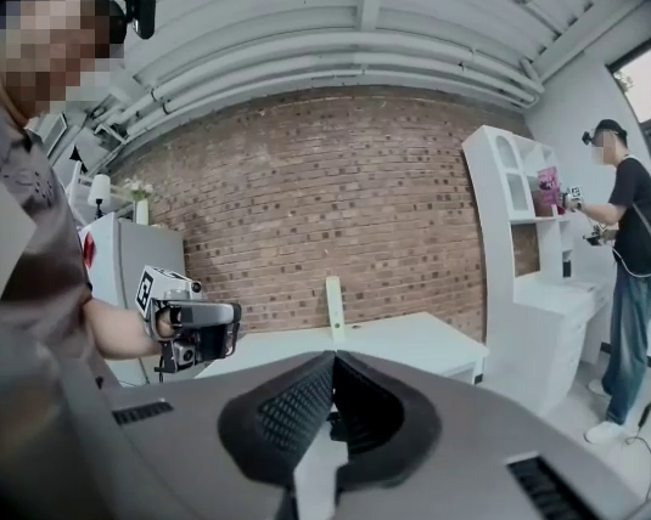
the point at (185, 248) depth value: 47.4 inches
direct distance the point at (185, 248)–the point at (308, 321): 41.7 inches
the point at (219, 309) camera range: 7.4 inches
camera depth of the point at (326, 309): 46.0 inches
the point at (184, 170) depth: 47.4 inches
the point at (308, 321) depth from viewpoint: 46.1 inches
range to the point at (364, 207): 45.6 inches
